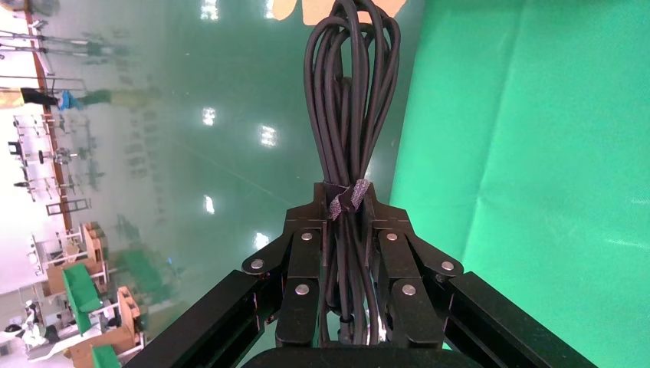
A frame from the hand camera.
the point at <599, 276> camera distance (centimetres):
32
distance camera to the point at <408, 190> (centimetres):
44
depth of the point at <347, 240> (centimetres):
15
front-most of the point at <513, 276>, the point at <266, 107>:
point at <513, 276>
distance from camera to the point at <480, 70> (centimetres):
35
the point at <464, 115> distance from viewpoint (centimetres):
37
